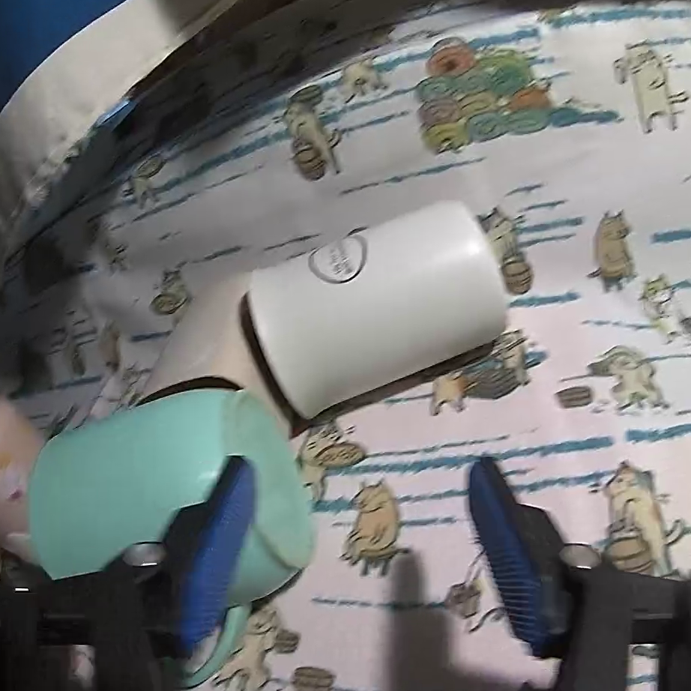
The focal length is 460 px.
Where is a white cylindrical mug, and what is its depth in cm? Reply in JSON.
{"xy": [396, 298], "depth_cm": 19.6}
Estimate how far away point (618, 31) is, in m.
0.17
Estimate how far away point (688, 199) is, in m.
0.20
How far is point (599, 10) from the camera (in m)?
0.17
